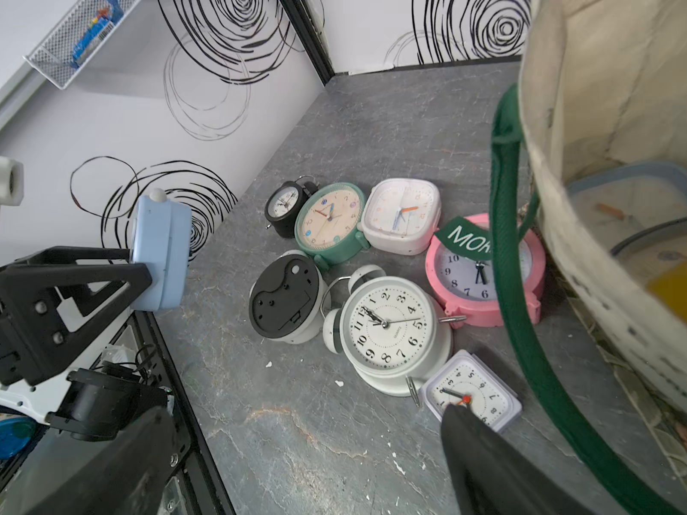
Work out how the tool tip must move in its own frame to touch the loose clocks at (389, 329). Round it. 9 centimeters right / 11 centimeters down / 18 centimeters forward.
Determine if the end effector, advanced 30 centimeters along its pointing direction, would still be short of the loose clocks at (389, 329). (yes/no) No.
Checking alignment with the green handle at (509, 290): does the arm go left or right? Right.
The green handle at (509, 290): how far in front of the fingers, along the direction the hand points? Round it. 10 centimeters.
